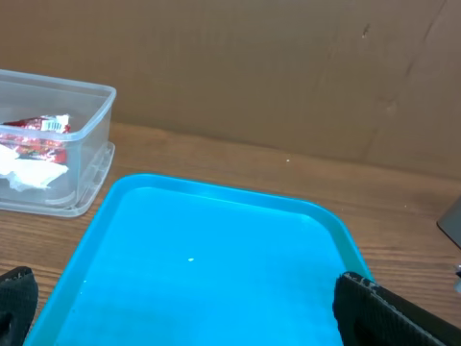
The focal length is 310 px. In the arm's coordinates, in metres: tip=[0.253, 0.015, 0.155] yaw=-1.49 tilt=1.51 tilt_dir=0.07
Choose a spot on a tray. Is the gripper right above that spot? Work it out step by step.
Tray: at (206, 259)
Going straight down, the gripper lands: below the picture
Offset right in the picture ≈ 0.047 m
Offset up in the picture ≈ 0.176 m
Picture right, in the arm's axes = (cos(yaw), sin(yaw)) = (cos(-1.49), sin(-1.49)) = (0.081, -0.997)
Picture up, in the arm's axes = (-sin(yaw), cos(yaw)) = (0.997, 0.081)
Move = offset right · picture right + offset up · picture up = 0.047 · (0.081, -0.997) + 0.176 · (0.997, 0.081) = (0.179, -0.033) m
Goal = tip + move = (0.253, 0.015) + (0.179, -0.033) = (0.432, -0.018) m
Length of the move = √(0.179² + (-0.033)²) = 0.182 m
Lined up (within 0.02 m)? 0.182 ≥ 0.02, so no
